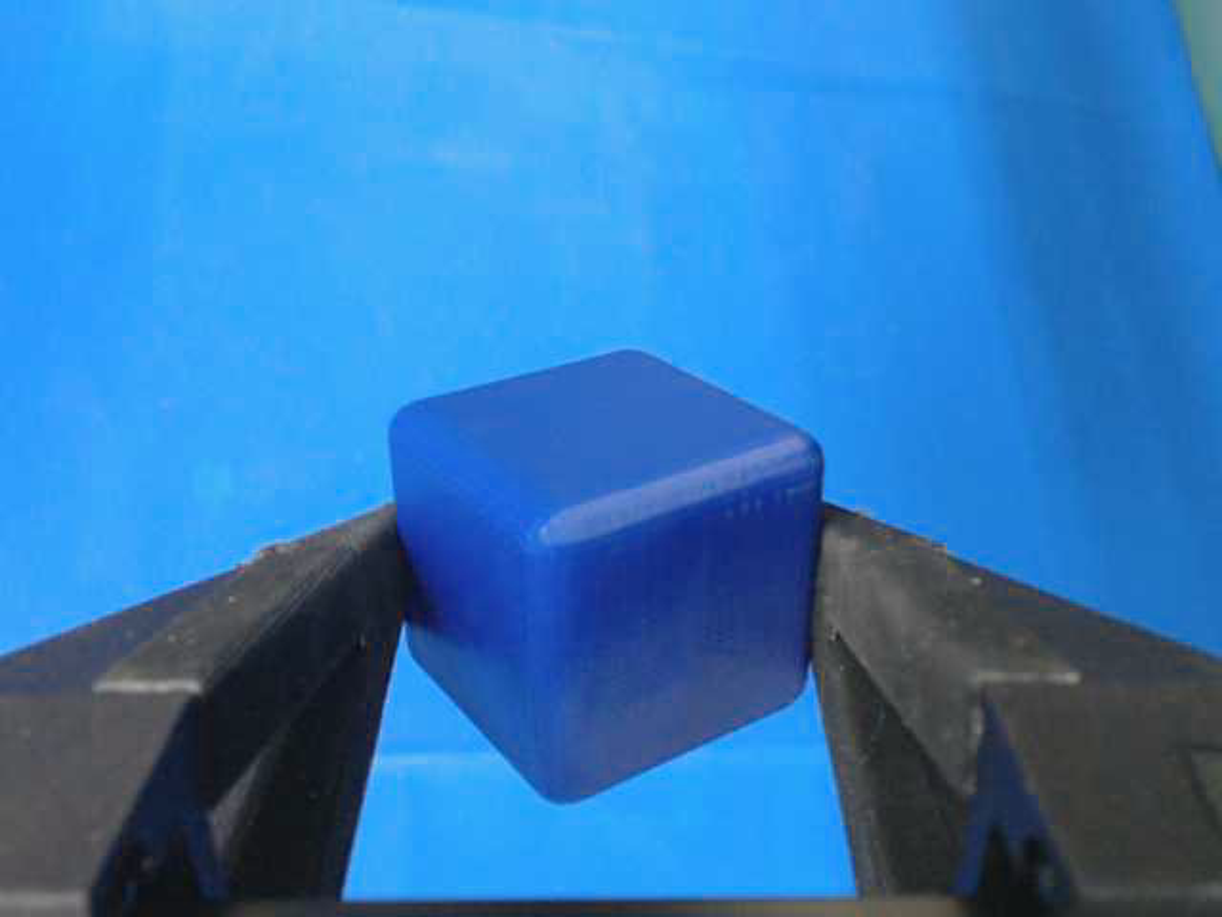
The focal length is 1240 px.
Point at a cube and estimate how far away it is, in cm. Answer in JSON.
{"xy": [608, 566], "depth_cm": 11.9}
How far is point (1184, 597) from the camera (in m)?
0.454
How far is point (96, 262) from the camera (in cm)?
39.4
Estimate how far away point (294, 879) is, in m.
0.116
